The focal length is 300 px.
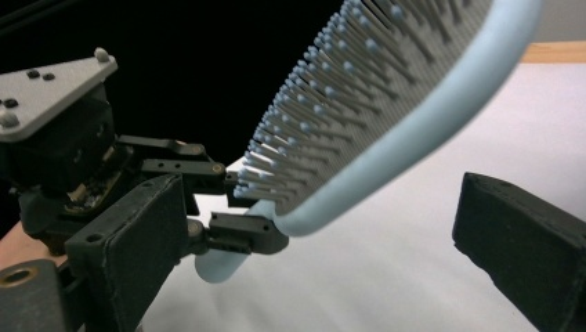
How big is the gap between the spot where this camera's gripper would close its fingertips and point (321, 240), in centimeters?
16.9

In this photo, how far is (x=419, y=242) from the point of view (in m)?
0.227

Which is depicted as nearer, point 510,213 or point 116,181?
point 510,213

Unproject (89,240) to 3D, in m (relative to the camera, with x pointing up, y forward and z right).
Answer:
(-0.015, 0.061, -0.041)

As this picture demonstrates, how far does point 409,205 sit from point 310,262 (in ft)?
0.324

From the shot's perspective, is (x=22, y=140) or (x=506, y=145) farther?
(x=506, y=145)

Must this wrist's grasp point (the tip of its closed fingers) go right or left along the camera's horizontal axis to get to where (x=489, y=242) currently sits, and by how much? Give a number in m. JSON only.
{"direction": "right", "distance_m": 0.045}

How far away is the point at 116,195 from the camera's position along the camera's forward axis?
16.0 centimetres

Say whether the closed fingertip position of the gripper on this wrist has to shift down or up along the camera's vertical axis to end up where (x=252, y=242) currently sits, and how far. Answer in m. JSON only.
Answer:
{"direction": "down", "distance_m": 0.032}

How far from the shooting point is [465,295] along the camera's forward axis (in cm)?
18.5

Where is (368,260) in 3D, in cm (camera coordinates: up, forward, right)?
(-7.4, 23.3, 5.9)

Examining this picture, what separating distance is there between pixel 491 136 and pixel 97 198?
32.1 centimetres

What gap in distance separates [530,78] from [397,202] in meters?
0.222

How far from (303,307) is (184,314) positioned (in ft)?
0.379

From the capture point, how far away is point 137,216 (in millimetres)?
69

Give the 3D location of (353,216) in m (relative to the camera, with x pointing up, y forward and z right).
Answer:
(-0.047, 0.276, 0.056)

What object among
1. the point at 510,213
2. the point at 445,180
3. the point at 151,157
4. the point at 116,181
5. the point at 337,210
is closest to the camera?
the point at 510,213

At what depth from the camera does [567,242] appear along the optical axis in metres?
0.061

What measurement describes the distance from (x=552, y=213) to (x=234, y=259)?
0.537ft

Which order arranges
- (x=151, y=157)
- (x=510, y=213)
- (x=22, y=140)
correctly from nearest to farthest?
1. (x=510, y=213)
2. (x=22, y=140)
3. (x=151, y=157)

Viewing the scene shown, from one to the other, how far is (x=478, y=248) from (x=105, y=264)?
0.094 metres

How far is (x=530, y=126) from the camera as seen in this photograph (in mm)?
274

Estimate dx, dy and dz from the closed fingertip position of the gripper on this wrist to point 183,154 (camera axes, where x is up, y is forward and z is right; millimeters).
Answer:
(14, 72, -76)

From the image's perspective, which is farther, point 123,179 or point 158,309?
point 158,309

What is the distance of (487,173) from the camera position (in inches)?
9.90

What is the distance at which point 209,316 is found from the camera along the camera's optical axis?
253mm

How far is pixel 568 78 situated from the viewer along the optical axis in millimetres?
303
